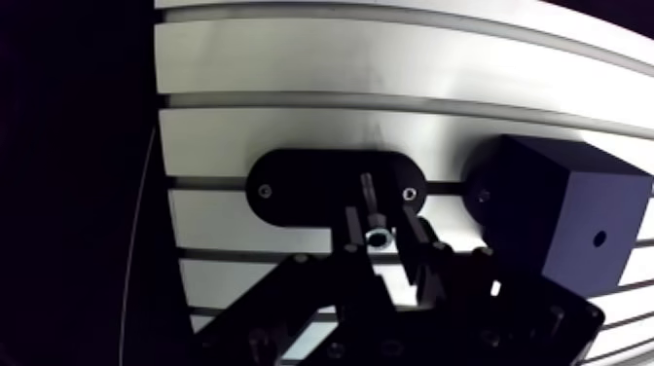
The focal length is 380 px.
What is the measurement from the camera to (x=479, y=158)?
0.703ft

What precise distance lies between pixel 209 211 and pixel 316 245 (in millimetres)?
70

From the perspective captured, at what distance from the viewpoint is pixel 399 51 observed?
0.191 m

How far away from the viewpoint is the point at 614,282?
168 millimetres

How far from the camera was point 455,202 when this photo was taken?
224 millimetres

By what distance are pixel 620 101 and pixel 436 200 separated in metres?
0.164

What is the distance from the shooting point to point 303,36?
0.619ft

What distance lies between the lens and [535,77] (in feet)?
0.637

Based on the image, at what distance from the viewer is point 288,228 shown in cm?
22.9

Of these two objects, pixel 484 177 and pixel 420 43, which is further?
pixel 484 177

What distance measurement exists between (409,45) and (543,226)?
120 millimetres

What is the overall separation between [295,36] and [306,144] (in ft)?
0.200

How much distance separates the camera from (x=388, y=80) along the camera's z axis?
7.76 inches

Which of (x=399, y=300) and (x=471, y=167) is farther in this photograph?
(x=399, y=300)

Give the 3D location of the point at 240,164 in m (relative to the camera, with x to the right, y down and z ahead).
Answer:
(-0.042, -0.013, 0.214)

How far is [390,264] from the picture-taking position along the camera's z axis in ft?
0.788

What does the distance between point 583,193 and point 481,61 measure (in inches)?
3.72

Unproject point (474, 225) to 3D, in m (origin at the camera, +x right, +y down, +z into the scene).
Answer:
(0.107, 0.025, 0.230)

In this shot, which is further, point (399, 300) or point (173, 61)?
point (399, 300)

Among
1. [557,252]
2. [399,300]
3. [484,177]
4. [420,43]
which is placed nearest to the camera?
[557,252]

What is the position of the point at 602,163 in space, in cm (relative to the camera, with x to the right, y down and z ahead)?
(16.2, -1.3, 16.2)

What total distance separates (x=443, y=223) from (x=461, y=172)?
0.115ft

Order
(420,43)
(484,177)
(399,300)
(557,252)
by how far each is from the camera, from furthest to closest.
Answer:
(399,300) > (484,177) > (420,43) > (557,252)
